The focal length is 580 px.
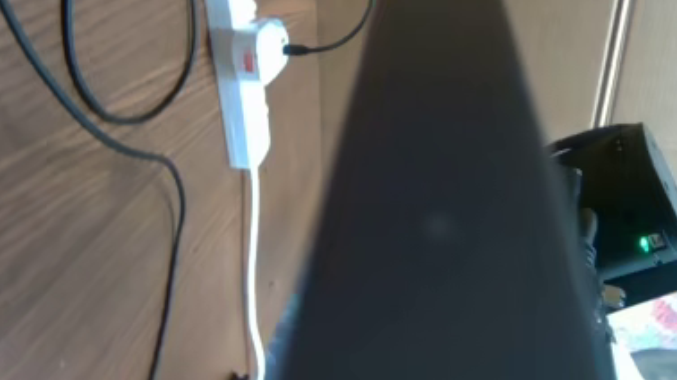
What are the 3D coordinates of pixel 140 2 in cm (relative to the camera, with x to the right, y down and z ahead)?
(-13.8, -13.2, 41.7)

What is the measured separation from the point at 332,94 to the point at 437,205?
0.882 metres

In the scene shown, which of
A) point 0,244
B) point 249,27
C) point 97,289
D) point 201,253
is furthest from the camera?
point 201,253

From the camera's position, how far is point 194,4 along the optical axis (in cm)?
48.8

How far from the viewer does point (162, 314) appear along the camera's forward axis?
0.495m

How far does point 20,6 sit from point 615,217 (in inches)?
12.07

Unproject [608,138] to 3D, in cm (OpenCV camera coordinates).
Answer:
(10.9, -2.1, 22.5)

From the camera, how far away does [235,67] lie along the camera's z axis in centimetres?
52.5

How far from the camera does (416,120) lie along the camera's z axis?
7.0cm

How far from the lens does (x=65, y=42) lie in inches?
13.64

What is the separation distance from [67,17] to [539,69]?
2.209ft

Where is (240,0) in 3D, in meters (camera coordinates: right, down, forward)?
(-0.086, -0.170, 0.523)

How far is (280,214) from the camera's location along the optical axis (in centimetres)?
77.8

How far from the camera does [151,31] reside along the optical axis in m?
0.433

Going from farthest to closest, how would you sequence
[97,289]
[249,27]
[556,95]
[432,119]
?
[556,95], [249,27], [97,289], [432,119]

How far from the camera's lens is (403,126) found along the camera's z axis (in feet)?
0.226

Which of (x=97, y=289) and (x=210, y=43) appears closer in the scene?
(x=97, y=289)

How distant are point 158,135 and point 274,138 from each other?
27.4cm

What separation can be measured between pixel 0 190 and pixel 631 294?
0.308 metres

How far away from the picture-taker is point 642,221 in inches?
8.24

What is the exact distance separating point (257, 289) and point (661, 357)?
30.92 inches

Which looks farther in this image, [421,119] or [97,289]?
[97,289]

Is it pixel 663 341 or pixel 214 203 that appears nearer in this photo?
pixel 214 203
